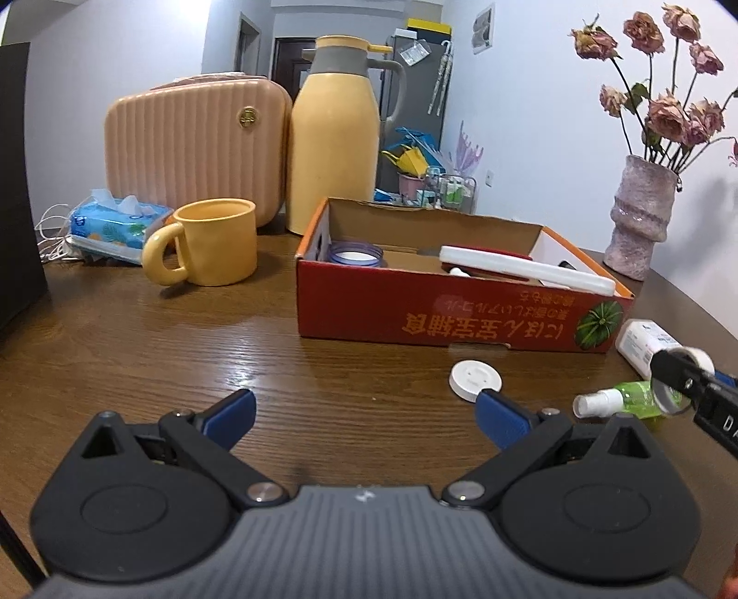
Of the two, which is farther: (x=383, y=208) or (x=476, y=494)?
(x=383, y=208)

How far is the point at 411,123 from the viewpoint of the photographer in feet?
8.897

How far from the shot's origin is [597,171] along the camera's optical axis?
0.911m

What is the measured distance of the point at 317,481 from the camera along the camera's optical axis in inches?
6.92

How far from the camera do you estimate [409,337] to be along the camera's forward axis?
0.292 meters

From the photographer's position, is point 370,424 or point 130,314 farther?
point 130,314

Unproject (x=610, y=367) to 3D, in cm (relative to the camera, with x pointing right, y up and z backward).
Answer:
(25.3, -6.3, -28.9)

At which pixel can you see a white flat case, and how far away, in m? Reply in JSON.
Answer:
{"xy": [525, 270], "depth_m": 0.334}

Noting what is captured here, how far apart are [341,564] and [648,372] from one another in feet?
1.186

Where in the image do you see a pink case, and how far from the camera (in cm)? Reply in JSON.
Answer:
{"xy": [194, 143], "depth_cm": 41.7}

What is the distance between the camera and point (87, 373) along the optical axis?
211mm

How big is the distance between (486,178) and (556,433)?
204.2cm

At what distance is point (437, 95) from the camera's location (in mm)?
2582

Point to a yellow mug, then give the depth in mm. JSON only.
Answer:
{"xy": [208, 247], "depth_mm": 330}

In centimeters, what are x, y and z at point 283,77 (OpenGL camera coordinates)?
(-112.8, 309.9, -380.6)

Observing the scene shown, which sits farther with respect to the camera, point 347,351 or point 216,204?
point 216,204

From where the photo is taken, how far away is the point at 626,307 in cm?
27.9

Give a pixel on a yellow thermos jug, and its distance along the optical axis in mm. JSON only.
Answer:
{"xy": [335, 148], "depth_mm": 451}

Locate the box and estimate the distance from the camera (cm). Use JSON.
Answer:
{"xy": [414, 314], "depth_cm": 27.8}

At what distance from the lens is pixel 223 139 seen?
421 millimetres

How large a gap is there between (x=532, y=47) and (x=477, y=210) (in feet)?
3.460

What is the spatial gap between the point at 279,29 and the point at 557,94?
4187mm

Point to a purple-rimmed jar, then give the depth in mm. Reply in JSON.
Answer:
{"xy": [355, 254], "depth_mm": 449}
